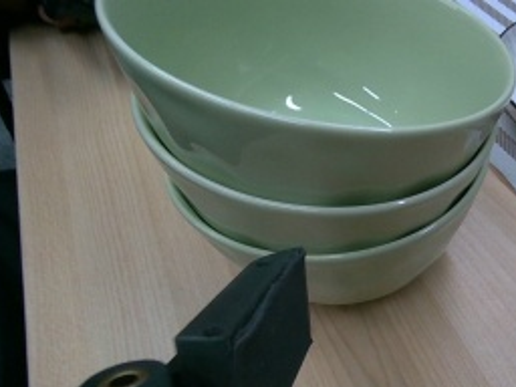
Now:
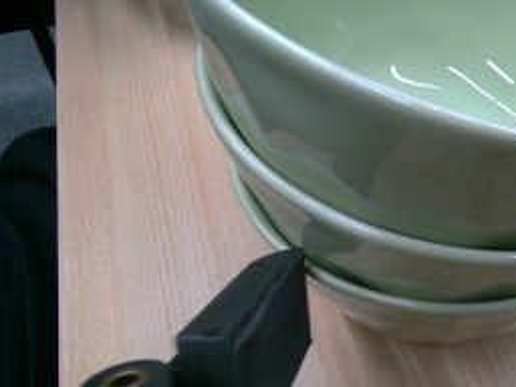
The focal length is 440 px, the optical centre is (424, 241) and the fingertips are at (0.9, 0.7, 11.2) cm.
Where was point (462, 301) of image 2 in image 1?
[339, 253]
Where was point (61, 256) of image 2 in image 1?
[25, 270]
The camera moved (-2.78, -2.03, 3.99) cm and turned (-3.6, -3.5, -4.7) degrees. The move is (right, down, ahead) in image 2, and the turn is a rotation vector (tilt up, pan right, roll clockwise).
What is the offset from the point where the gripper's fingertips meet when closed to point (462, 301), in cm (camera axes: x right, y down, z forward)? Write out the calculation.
Same point in image 1: (339, 253)
Lens distortion: small
Corrected for the turn = (339, 253) rotated by (3.6, 3.5, 4.7) degrees = (367, 220)
Disparity in x = 367 − 462 = -95 px
Pixels from centre = 367 − 424 = -57 px
Depth = (focal length × move right − pixels from centre × move ahead) ÷ disparity = (440 × (-2.78) − (-57) × 3.99) ÷ (-95) = (-1223.2 − (-227.43)) ÷ (-95) = -995.77 ÷ (-95) = 10.5 cm
Right of the camera = (x − centre x) × depth ÷ focal length = (462 − 424) × 10.5 ÷ 440 = 0.9 cm
Down from the camera = (y − centre y) × depth ÷ focal length = (301 − 241) × 10.5 ÷ 440 = 1.4 cm
From the fingertips = (right, down, depth) − fingertips = (0.9, 1.4, 10.5) − (0.9, 0.7, 11.2) = (0.0, 0.7, -0.7) cm
Between the fingers? yes
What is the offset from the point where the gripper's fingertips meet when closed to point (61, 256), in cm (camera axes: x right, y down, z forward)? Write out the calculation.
Same point in image 1: (25, 270)
Lens distortion: small
Corrected for the turn = (25, 270) rotated by (3.6, 3.5, 4.7) degrees = (72, 212)
Disparity in y = 212 − 256 = -44 px
Pixels from centre = 212 − 241 = -29 px
Depth = (focal length × move down − pixels from centre × move ahead) ÷ disparity = (440 × (-2.03) − (-29) × 3.99) ÷ (-44) = (-893.2 − (-115.71)) ÷ (-44) = -777.49 ÷ (-44) = 17.7 cm
Right of the camera ≈ -14.8 cm
Down from the camera ≈ 0.6 cm
From the fingertips = (right, down, depth) − fingertips = (-14.8, 0.6, 17.7) − (0.9, 0.7, 11.2) = (-15.7, -0.1, 6.5) cm
Between the fingers? no
